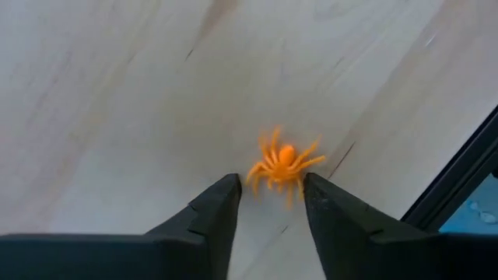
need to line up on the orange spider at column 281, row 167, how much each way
2mm to the right, then 13mm up
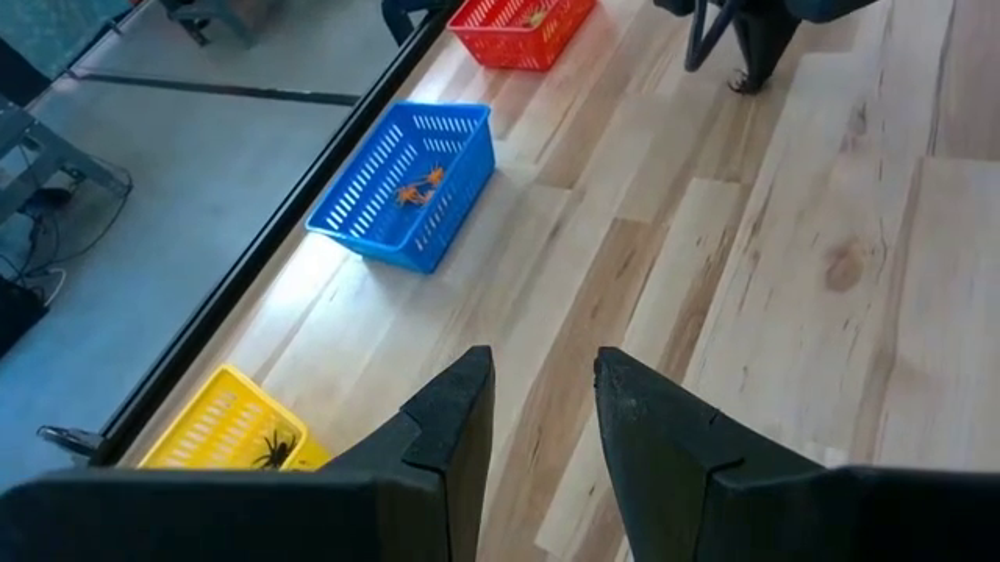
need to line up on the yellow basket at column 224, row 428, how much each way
220mm to the left, then 174mm down
